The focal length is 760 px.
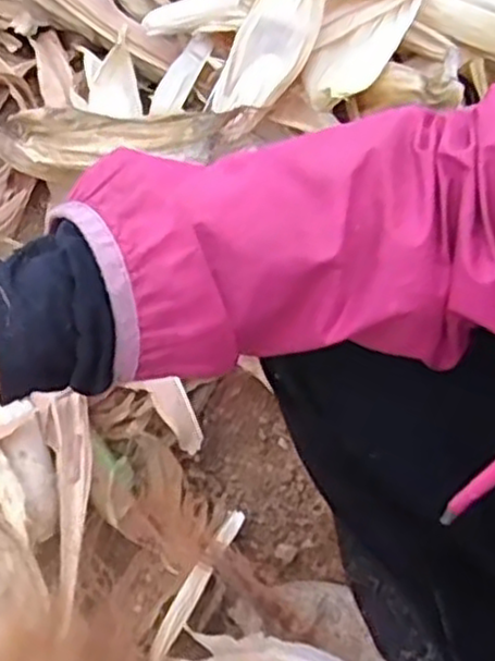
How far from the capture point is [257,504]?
0.713 m

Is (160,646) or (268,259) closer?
(268,259)

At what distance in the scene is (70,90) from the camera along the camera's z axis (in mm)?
838

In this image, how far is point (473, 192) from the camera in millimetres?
310

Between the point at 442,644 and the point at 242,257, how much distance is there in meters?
0.357

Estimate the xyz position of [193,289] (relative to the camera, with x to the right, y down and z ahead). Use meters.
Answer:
(-0.021, -0.016, 0.291)

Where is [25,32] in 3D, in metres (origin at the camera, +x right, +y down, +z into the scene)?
(-0.290, -0.389, 0.929)

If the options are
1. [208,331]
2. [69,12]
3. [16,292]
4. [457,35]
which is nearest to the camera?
[16,292]

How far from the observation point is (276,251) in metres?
0.301

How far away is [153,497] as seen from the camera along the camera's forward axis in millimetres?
705

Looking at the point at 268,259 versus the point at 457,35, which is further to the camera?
the point at 457,35

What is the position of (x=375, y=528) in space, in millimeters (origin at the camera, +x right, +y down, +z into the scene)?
(74, 114, 494)

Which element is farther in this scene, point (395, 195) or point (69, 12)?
point (69, 12)

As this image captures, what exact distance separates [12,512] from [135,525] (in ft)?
0.385

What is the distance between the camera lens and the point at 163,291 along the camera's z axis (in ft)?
0.945

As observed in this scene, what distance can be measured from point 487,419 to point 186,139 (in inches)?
19.10

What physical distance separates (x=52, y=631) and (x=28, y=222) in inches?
15.87

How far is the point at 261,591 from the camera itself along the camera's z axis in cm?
64.9

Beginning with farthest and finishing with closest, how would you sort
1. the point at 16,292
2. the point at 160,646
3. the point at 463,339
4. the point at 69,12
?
1. the point at 69,12
2. the point at 160,646
3. the point at 463,339
4. the point at 16,292

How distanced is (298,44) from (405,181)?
1.585 feet

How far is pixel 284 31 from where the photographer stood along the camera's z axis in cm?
73.8

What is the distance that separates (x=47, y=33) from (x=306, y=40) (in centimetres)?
41.0

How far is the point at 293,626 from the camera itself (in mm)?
641
